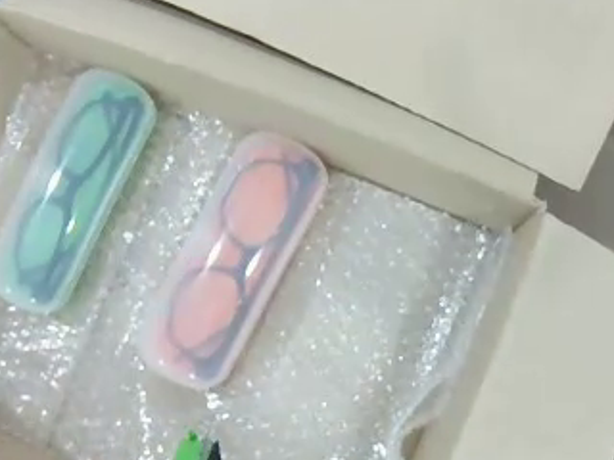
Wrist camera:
**how wide the pink case seen at [248, 230] is?**
I'd estimate 6.3 centimeters.

**Give an estimate of the overall length of the pink case seen at [248, 230].**
That's around 16.9 centimeters.

**Camera-to-mint green case seen at [98, 133] range?**
42.9 centimeters or so.

**Depth reading at the pink case seen at [248, 230]?**
Somewhere near 43.0 centimeters.

